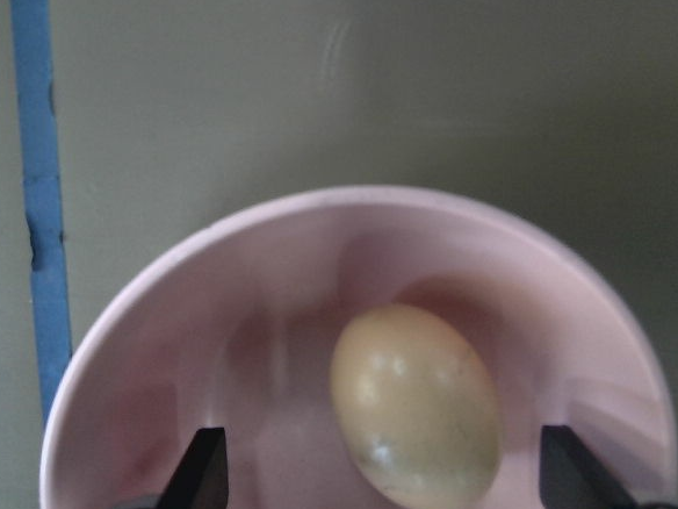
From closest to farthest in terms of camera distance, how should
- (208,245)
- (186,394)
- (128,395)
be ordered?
(208,245)
(128,395)
(186,394)

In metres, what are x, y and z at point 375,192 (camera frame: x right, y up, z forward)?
(0.007, 0.012, 0.100)

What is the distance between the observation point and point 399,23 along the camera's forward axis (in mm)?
146

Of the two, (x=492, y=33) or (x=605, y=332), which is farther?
(x=492, y=33)

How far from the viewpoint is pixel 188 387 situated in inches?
5.60

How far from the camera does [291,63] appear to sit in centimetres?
14.7

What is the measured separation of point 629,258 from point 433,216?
90 millimetres

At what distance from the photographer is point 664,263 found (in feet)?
0.538

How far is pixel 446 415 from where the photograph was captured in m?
0.130

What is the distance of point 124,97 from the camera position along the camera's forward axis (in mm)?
146

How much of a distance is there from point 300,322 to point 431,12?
94 mm

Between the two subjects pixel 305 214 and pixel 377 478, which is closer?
pixel 305 214

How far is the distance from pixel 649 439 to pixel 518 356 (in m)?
0.037

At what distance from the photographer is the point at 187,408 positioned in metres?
0.145

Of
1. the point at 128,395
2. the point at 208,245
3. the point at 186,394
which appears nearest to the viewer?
the point at 208,245

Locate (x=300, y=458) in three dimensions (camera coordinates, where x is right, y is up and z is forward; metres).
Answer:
(-0.012, -0.062, 0.163)

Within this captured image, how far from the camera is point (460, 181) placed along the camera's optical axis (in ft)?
0.511

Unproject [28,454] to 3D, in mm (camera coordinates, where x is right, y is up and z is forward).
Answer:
(-95, -61, 165)

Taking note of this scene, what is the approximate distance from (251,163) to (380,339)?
61 millimetres

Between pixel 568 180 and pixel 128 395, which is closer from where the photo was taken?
pixel 128 395

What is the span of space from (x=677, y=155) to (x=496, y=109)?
0.186ft

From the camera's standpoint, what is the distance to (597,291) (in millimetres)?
109

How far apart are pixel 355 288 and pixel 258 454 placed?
0.058m
